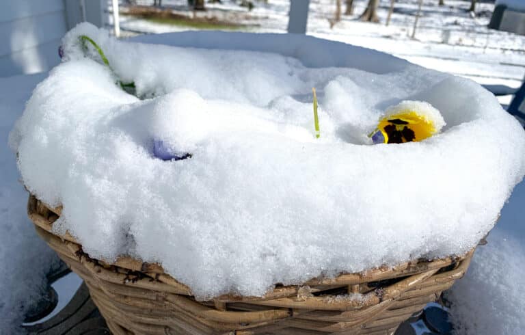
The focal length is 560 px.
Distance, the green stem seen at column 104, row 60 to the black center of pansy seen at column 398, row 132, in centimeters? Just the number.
31

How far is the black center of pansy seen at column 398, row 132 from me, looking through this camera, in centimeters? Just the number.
49

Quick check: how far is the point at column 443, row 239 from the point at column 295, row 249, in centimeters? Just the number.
10

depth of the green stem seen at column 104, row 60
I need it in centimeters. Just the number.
59

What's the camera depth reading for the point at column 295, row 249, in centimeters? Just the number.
35

